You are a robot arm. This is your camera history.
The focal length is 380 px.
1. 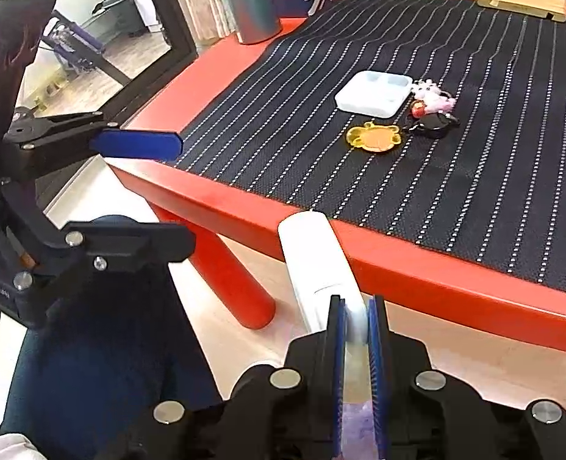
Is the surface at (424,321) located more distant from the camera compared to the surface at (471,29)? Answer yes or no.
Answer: yes
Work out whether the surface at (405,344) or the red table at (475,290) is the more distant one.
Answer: red table at (475,290)
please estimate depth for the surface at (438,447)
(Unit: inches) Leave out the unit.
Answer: 2.5
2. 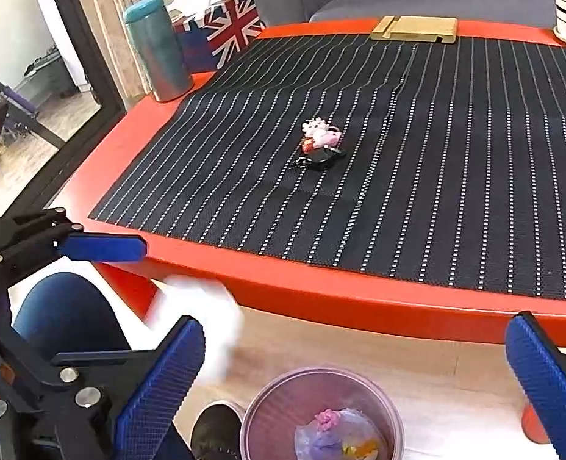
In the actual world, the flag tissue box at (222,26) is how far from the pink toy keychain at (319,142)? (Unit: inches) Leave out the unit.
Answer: 13.9
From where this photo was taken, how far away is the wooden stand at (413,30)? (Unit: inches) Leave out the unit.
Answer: 18.7
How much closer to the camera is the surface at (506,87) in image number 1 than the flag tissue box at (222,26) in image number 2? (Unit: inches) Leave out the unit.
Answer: 10.5
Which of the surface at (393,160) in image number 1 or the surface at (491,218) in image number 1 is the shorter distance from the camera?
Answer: surface at (491,218) in image number 1
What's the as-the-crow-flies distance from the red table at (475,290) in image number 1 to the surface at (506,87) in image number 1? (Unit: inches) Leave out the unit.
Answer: 8.3
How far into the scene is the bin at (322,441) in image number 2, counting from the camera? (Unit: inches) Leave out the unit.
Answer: 22.2
